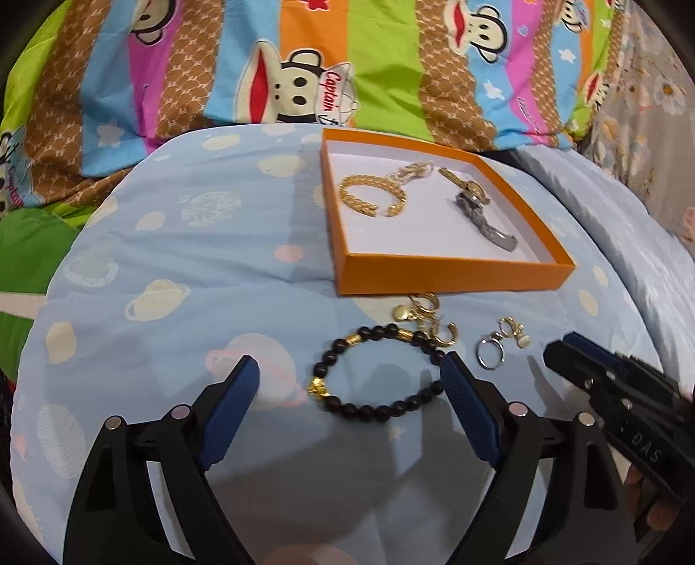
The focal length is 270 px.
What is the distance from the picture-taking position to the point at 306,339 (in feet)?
0.45

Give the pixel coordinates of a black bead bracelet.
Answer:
(378,373)

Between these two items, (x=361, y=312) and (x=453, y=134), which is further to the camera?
(x=453, y=134)

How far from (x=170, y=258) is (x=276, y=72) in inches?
14.34

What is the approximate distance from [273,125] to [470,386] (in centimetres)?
38.6

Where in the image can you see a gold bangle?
(372,197)

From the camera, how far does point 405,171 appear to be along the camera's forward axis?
10.10 inches

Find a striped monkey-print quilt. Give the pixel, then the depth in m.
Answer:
[348, 65], 0.362 m

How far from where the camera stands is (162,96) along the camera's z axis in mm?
315

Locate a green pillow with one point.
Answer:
(26,256)

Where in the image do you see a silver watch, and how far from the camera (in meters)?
[480, 219], 0.225 meters

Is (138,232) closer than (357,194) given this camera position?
Yes

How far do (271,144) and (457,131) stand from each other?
0.36 m

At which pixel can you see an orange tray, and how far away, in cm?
[452,273], 15.2 cm

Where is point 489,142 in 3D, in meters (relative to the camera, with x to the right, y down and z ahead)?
(0.276, -0.271, 0.414)

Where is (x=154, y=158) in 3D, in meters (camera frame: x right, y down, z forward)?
(-0.242, -0.156, 0.245)

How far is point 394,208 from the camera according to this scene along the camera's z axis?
0.21m

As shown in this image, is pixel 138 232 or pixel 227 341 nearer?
pixel 227 341

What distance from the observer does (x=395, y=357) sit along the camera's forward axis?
0.445ft

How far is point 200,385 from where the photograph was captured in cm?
10.9

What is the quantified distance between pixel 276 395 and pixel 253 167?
21.8 centimetres

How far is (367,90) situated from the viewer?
39.4 cm

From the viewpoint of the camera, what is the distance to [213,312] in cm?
13.6
